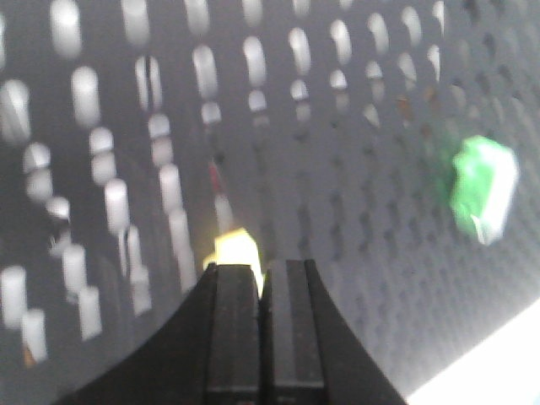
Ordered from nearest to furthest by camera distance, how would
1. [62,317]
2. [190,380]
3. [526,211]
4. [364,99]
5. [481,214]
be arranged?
[190,380] < [62,317] < [364,99] < [481,214] < [526,211]

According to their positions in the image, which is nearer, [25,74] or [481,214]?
[25,74]

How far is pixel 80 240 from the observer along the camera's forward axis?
0.134 metres

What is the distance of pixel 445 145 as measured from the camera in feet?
0.642

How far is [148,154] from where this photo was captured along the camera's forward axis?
5.44 inches

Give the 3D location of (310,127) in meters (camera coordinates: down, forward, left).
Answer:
(-0.022, 0.158, -0.019)

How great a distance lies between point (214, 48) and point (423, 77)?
9.2cm

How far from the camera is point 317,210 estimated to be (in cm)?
17.3

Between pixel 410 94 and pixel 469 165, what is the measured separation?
5.6 centimetres

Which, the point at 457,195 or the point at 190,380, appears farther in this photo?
the point at 457,195

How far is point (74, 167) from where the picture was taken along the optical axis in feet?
0.416

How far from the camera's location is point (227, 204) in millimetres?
152

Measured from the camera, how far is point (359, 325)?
216 mm

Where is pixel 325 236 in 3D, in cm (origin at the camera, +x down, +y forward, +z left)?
(2.2, 17.9, -2.8)

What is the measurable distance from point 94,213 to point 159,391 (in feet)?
0.273

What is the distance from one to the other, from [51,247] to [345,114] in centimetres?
11.4

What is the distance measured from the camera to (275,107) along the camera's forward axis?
0.149 m

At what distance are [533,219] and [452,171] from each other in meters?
0.104

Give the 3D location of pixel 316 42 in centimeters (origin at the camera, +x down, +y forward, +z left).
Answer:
(-5.1, 14.9, -2.0)

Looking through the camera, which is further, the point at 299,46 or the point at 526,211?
the point at 526,211

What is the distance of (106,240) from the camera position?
0.456 ft

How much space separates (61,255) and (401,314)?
17.9 centimetres

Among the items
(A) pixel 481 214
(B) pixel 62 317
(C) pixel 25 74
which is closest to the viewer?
(C) pixel 25 74
